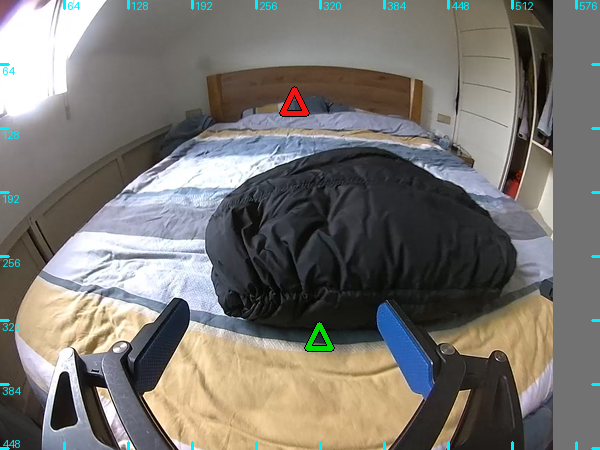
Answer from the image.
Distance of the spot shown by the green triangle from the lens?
roughly 255 mm

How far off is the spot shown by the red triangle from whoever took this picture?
roughly 1580 mm

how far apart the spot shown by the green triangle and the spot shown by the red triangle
roughly 1746 mm

